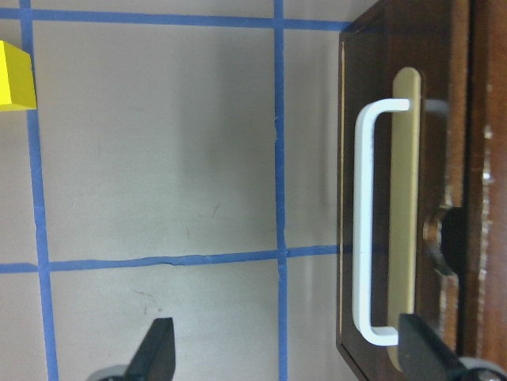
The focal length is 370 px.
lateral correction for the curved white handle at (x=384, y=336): Right.
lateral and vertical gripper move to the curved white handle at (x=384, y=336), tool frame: Right by 8 cm, down by 5 cm.
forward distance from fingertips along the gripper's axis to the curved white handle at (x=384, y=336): 9 cm.
